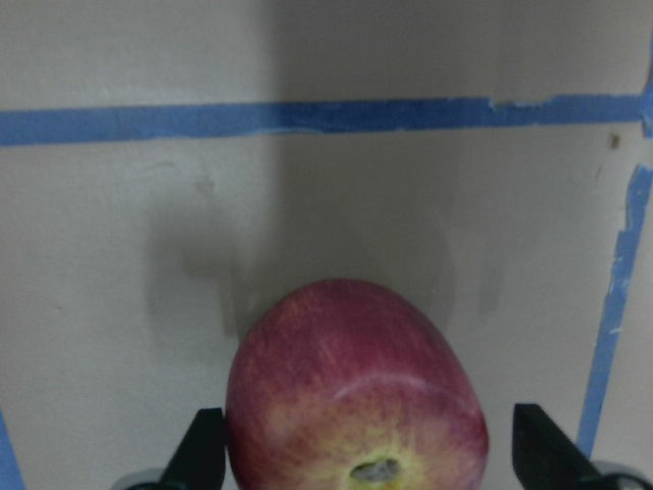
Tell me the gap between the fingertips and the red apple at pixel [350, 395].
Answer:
0.045 m.
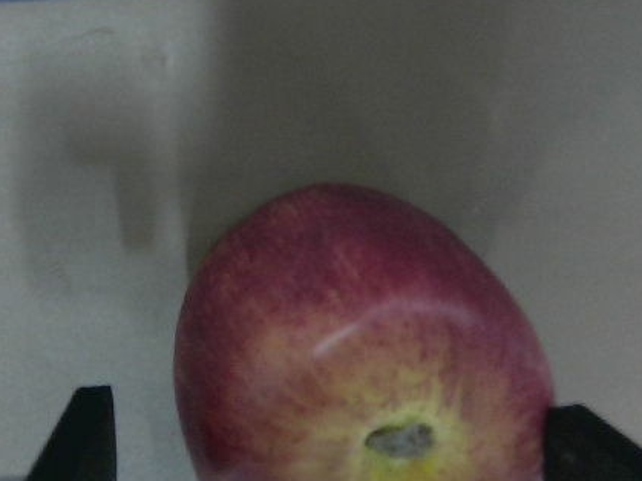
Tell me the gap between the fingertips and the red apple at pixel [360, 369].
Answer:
0.034 m.
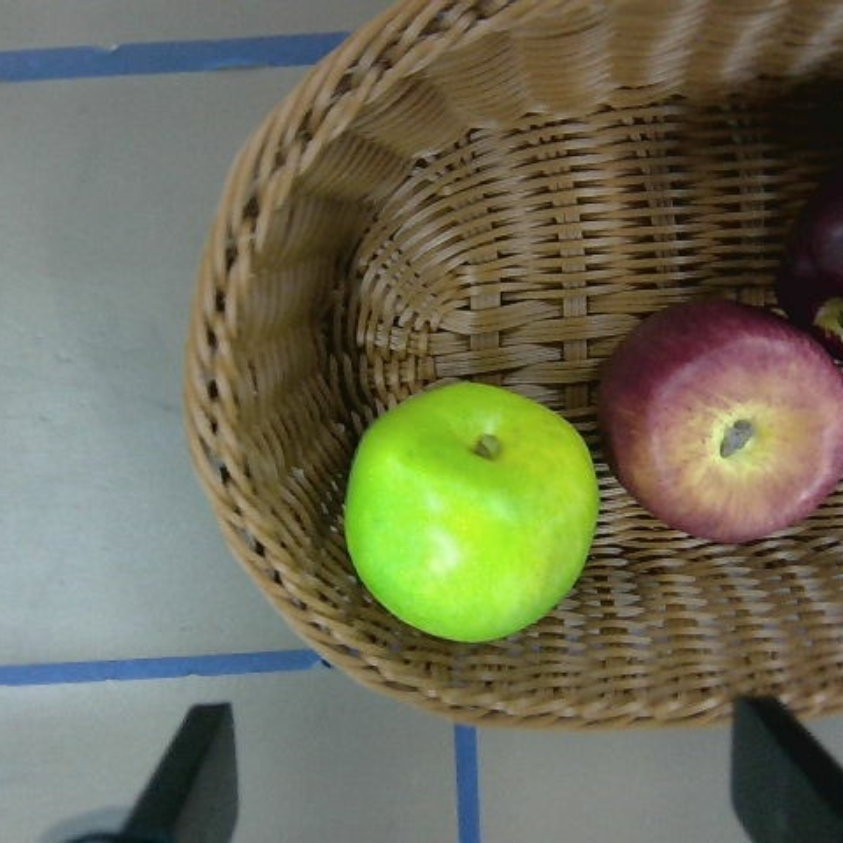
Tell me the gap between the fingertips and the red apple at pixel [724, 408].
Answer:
0.126 m.
